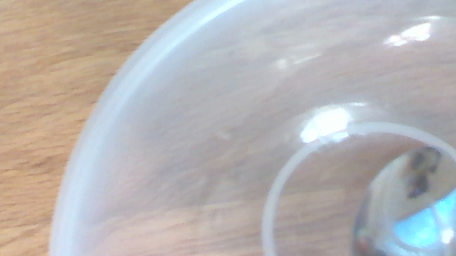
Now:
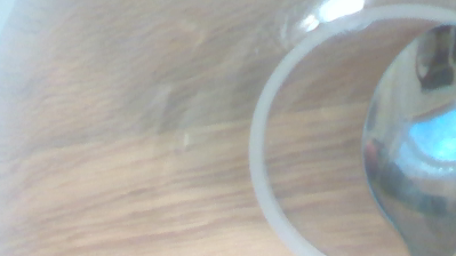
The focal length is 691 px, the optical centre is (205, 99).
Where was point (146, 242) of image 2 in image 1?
out of view
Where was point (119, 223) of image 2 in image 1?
out of view
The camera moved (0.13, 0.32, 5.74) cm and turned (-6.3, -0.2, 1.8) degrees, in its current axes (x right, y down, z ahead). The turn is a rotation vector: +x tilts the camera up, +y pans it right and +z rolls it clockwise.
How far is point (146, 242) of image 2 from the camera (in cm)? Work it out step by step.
Match in image 1: out of view, so can't triangulate
Estimated depth ≈ 19.9 cm
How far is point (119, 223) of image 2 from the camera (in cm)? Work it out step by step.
Match in image 1: out of view, so can't triangulate
Estimated depth ≈ 20.0 cm
